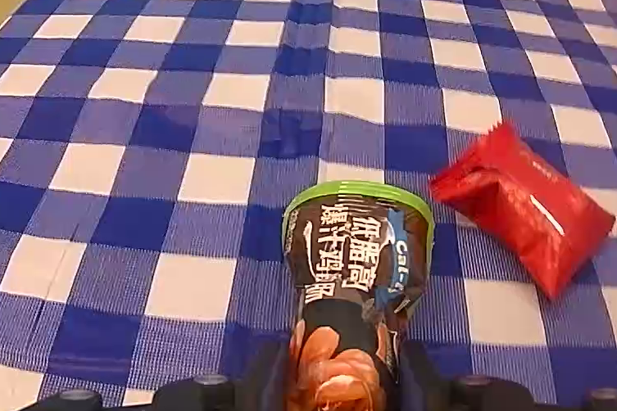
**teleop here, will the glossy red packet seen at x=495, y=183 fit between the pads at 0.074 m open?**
Yep.

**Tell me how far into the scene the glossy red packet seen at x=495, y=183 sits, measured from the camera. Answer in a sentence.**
From the lens, the glossy red packet seen at x=495, y=183 is about 0.221 m away.

